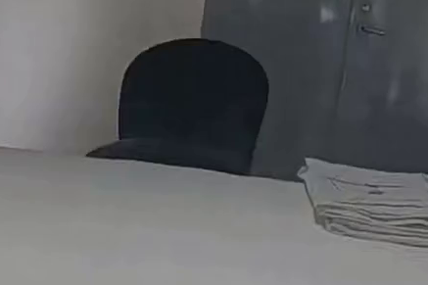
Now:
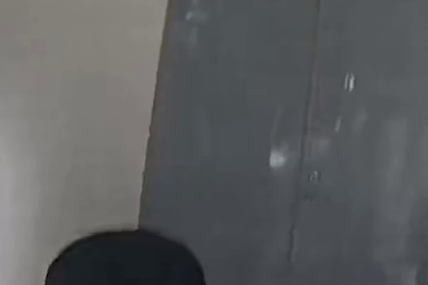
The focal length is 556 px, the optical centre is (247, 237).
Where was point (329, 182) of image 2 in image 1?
[380, 17]
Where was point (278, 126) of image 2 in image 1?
out of view
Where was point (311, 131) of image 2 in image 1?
out of view
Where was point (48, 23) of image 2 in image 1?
out of view
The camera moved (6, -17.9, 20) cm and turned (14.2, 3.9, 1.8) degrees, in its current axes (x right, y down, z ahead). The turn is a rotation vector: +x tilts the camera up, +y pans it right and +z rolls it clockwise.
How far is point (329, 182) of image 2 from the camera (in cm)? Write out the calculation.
Match in image 1: (380, 17)
Lens distortion: too large to triangulate
Depth ≈ 256.8 cm
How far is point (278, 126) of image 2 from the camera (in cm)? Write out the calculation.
Match in image 1: out of view, so can't triangulate
Depth ≈ 251.4 cm
